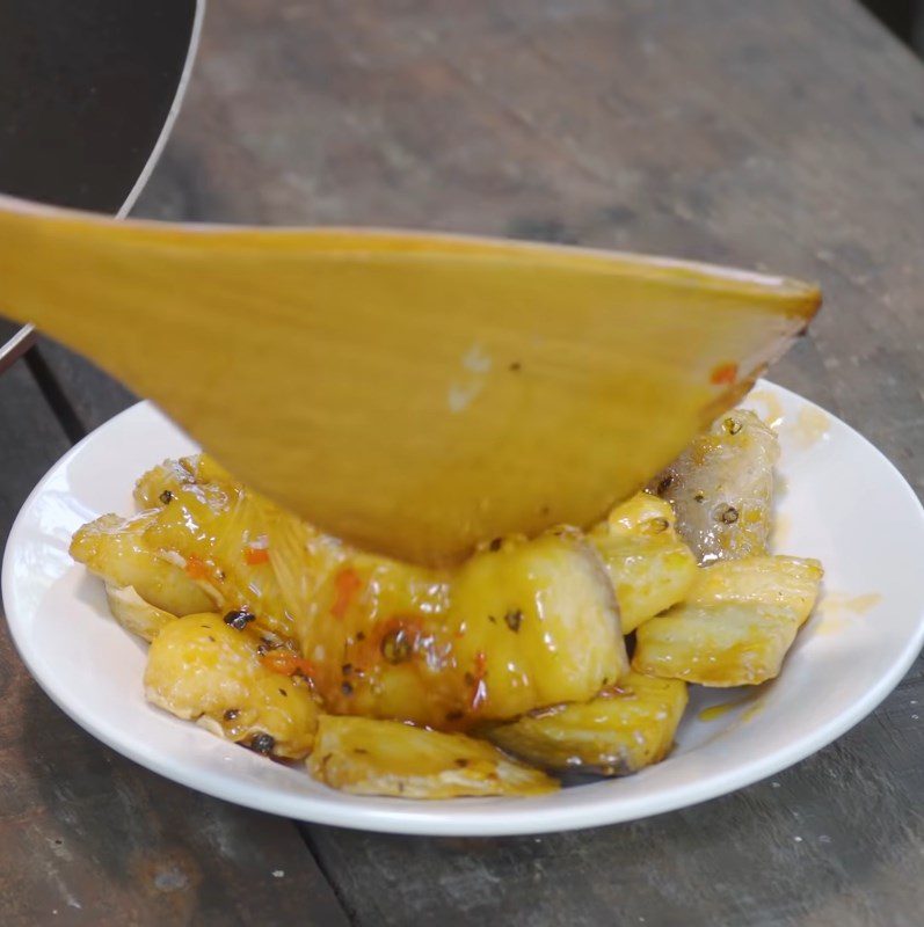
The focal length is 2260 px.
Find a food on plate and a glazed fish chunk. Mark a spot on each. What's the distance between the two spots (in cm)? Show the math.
Food on plate: at (453, 630), depth ≈ 49.7 cm
Glazed fish chunk: at (393, 605), depth ≈ 50.2 cm
Difference across the image ≈ 1.4 cm
Depth difference = 50.2 - 49.7 = 0.5 cm
Distance = sqrt(difference across the image^2 + depth difference^2) = sqrt(1.4^2 + 0.5^2) = 1.5 cm
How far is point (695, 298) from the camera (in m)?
0.47
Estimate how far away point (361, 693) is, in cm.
50.2
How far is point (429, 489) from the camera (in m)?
0.49
